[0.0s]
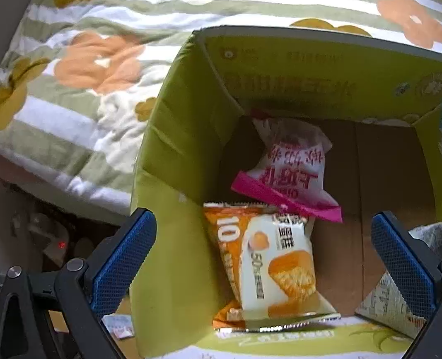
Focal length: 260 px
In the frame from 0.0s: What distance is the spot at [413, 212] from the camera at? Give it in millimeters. roughly 248 millimetres
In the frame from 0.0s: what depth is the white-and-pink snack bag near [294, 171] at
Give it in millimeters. roughly 228 millimetres
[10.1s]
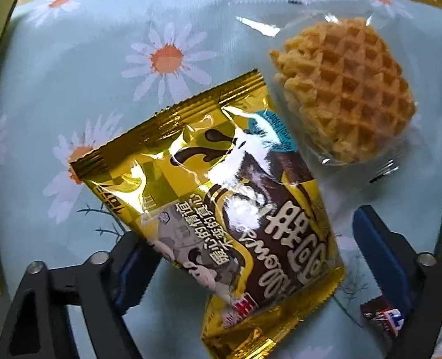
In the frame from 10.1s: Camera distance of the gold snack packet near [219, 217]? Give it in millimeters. roughly 89 millimetres
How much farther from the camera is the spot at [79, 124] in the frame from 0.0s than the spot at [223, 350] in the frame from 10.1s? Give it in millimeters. 448 millimetres
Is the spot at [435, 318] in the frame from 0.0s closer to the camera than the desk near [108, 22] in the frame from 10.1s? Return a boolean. true
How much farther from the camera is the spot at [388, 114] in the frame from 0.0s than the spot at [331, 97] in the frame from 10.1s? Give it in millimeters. 142 millimetres
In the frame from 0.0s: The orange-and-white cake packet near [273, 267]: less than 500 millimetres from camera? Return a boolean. true
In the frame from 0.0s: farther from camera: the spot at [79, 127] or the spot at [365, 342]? the spot at [79, 127]
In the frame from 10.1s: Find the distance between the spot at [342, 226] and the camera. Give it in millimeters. roughly 146 millimetres
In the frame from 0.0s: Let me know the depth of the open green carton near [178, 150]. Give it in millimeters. roughly 214 millimetres
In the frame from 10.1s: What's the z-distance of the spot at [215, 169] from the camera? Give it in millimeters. roughly 92 millimetres
